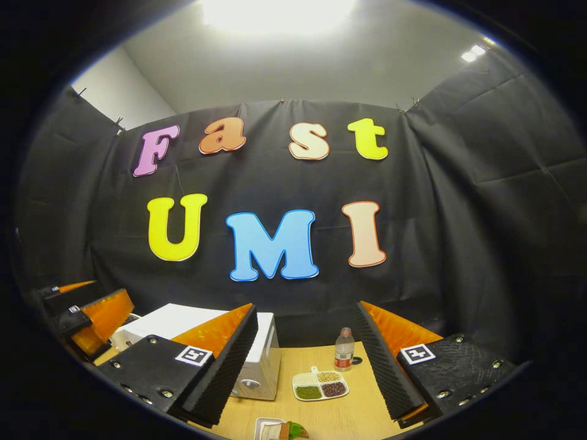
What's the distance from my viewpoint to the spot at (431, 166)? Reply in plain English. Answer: Somewhere near 0.713 m.
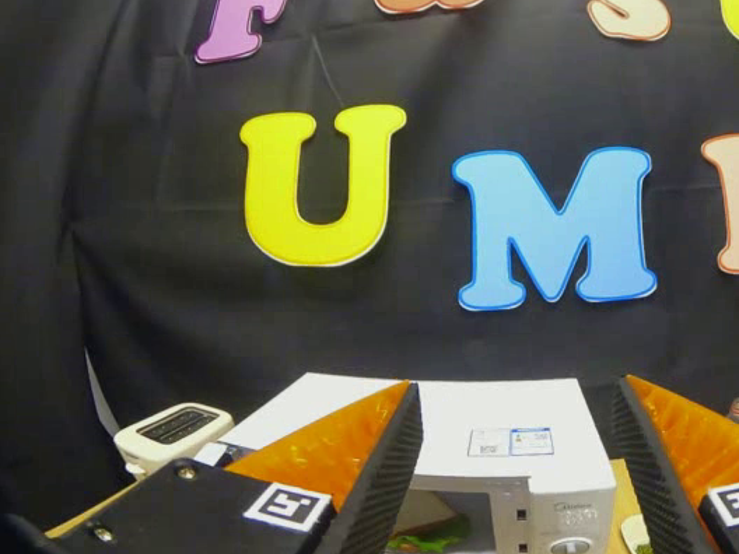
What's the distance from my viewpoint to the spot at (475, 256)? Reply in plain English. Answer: Somewhere near 0.712 m.
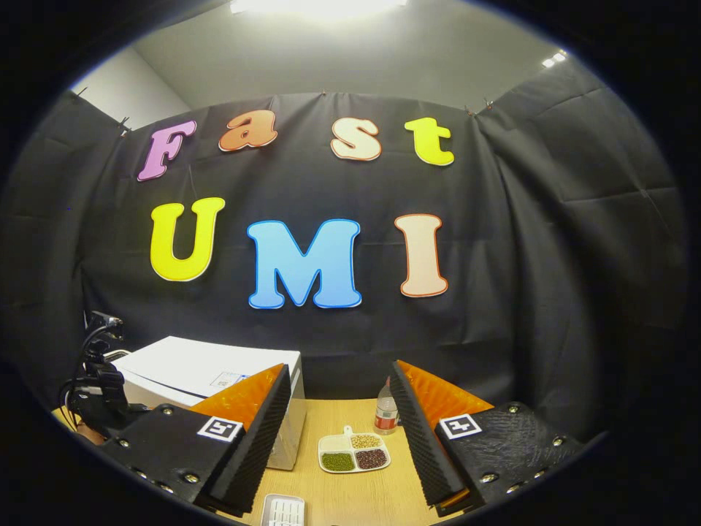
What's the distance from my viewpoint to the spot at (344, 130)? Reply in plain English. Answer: Somewhere near 0.715 m.
